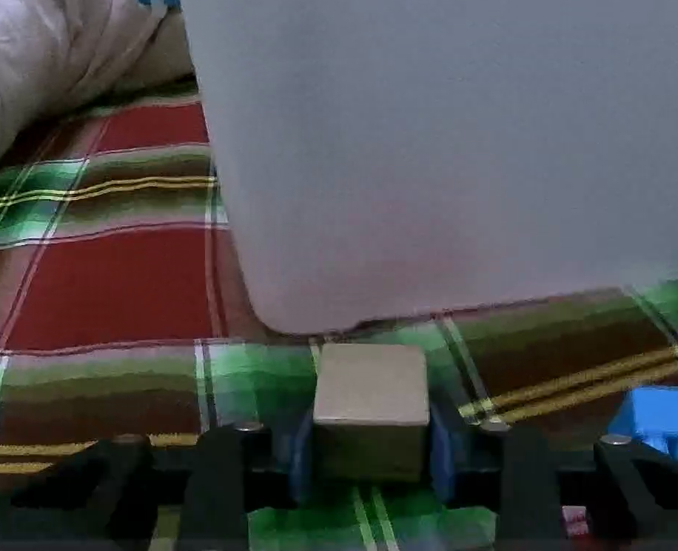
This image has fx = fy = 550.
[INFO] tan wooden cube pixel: [368, 421]
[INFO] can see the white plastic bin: Yep.
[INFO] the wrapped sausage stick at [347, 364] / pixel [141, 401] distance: No wrapped sausage stick visible.
